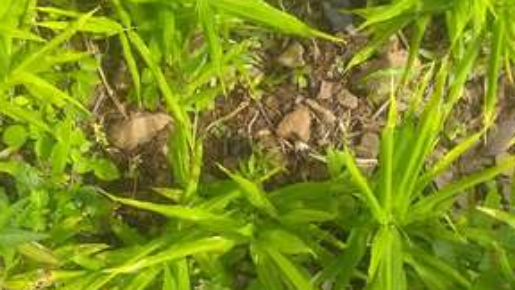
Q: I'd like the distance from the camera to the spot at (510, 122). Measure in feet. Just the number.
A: 4.3
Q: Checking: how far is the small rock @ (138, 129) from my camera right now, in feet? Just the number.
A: 4.2
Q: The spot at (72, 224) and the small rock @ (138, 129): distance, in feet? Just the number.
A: 0.4
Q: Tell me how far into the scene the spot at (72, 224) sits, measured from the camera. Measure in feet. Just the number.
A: 4.0
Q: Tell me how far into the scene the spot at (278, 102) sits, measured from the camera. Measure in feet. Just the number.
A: 4.2
